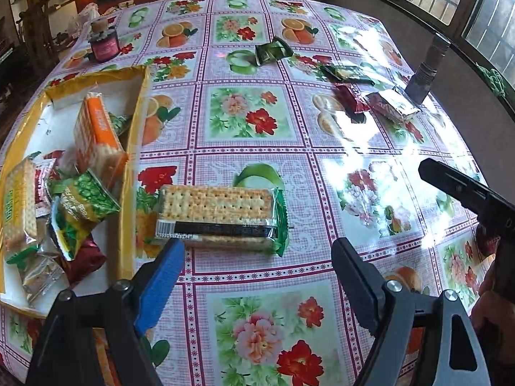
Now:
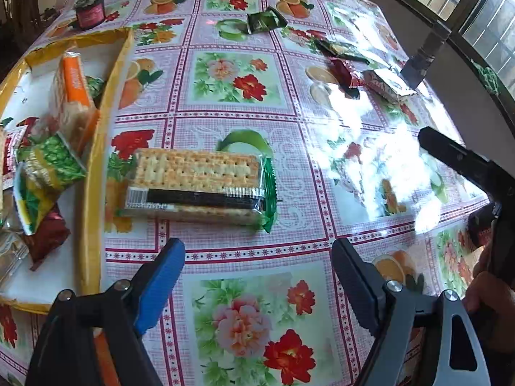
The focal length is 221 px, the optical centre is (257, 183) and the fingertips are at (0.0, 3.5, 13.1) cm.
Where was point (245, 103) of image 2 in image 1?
[257, 138]
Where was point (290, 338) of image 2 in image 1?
[301, 348]
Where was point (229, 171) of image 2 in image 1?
[245, 204]
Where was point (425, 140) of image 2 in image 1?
[425, 172]
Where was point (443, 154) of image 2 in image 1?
[443, 184]
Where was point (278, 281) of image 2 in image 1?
[290, 298]
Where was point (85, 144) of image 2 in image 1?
[115, 181]
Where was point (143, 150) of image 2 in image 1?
[168, 187]
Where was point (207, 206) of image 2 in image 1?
[227, 236]
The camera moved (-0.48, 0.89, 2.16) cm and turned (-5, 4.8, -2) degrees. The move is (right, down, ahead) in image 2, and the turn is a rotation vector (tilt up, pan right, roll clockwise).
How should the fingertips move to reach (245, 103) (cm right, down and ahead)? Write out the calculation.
In image 1: (257, 138)
Lens distortion: too large to triangulate
Depth by eye ≈ 19.9 cm
Right of the camera ≈ -1.1 cm
Down from the camera ≈ -7.6 cm
Offset = (right, down, depth) - fingertips = (-1.1, -7.6, 19.9) - (0.0, 3.5, 13.1) = (-1.1, -11.1, 6.8) cm
Between the fingers? no
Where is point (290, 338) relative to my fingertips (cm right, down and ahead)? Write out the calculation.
In image 1: (301, 348)
Lens distortion: too large to triangulate
Depth by eye ≈ 11.9 cm
Right of the camera ≈ 2.2 cm
Down from the camera ≈ 10.3 cm
Offset = (right, down, depth) - fingertips = (2.2, 10.3, 11.9) - (0.0, 3.5, 13.1) = (2.2, 6.8, -1.2) cm
Between the fingers? no
